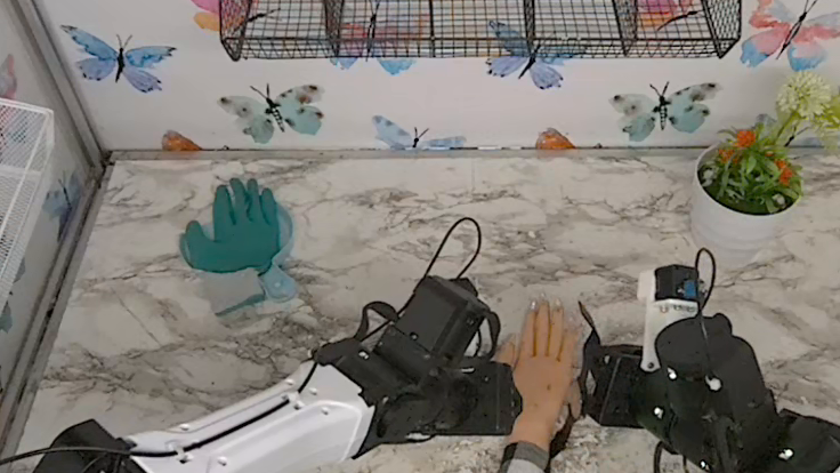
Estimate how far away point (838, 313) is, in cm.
106.8
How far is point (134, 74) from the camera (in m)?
1.165
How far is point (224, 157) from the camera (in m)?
1.256
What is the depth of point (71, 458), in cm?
47.0
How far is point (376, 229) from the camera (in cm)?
114.7
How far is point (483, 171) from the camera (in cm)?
122.4
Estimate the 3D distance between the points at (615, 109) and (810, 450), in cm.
69.8
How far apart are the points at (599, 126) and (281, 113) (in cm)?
45.7
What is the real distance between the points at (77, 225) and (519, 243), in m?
0.629
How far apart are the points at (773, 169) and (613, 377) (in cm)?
39.7
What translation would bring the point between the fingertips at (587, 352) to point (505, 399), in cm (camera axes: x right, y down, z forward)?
-8.2, 3.8, -3.8
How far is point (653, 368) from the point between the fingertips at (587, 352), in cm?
10.7
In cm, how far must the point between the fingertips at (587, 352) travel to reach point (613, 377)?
11.0
